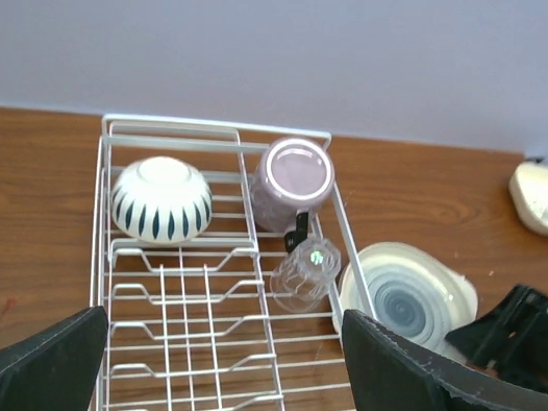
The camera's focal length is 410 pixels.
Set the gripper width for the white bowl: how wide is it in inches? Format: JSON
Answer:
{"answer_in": 4.1}
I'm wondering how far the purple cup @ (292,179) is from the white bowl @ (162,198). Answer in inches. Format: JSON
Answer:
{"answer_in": 5.4}
